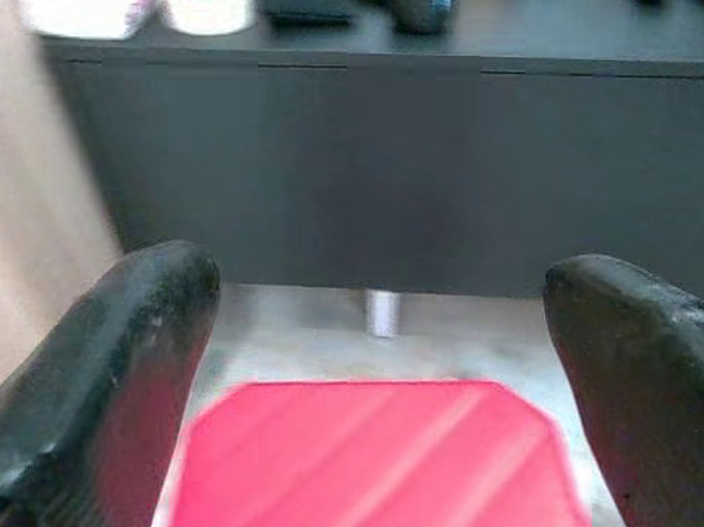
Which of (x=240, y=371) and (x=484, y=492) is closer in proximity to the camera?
(x=484, y=492)

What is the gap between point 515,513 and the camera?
0.34 m

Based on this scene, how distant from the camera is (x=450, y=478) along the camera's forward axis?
0.36 metres

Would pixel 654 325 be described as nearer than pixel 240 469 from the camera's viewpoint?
Yes

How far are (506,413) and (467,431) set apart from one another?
33 mm

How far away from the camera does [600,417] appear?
8.5cm

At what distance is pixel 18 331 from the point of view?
2.046 feet

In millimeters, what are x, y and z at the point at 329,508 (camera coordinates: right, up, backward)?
(-14, -151, -343)

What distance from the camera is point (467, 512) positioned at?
0.34 meters

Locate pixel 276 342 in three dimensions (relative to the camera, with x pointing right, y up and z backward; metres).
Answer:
(-0.138, -0.143, -1.022)

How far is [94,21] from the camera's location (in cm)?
55.7

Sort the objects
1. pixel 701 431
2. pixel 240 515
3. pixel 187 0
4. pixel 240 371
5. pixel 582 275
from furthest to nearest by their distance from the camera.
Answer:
pixel 240 371 > pixel 187 0 > pixel 240 515 > pixel 582 275 > pixel 701 431

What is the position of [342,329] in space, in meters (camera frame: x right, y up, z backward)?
(-0.019, -0.123, -1.045)

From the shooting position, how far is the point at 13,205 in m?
0.56

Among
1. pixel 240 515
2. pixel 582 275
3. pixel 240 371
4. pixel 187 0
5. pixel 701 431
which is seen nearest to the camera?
pixel 701 431

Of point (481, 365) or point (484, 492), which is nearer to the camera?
point (484, 492)

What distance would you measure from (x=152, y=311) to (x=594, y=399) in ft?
0.22

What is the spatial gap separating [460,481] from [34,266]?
48.8 centimetres

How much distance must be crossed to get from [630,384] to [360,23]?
614mm

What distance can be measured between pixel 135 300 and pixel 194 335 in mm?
16

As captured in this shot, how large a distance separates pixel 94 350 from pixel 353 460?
329 mm

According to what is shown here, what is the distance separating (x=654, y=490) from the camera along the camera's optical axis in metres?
0.07

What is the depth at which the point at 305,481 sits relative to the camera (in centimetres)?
35.6
